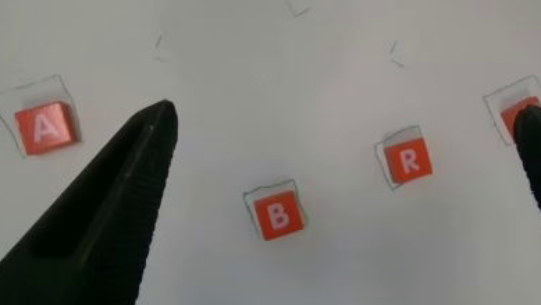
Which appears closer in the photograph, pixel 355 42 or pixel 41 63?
pixel 41 63

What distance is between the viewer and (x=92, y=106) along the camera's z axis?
0.33m

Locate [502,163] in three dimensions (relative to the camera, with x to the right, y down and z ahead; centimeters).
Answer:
(19.9, 1.0, 36.7)

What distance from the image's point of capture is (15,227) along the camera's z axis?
325 millimetres

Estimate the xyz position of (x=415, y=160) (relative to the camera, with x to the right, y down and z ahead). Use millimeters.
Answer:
(113, 6, 343)

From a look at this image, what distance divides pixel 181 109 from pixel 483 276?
0.913 ft

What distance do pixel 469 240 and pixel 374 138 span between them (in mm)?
117

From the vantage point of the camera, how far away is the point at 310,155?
0.35 metres

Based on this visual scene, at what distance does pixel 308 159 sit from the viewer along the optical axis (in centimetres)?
34.8

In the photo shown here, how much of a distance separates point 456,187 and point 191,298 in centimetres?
22.6

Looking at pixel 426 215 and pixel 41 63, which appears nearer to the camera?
pixel 41 63

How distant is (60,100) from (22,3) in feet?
0.24

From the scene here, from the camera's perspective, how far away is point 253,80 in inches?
13.59

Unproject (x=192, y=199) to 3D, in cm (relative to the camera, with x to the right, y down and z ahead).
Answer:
(-5.6, 3.4, 33.8)

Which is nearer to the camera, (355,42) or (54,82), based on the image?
(54,82)

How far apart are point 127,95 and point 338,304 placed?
22.3 cm

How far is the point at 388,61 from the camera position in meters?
0.36

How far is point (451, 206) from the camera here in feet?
1.18

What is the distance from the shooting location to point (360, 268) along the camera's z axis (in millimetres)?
350

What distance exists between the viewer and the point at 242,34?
0.34m

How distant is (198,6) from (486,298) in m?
0.33
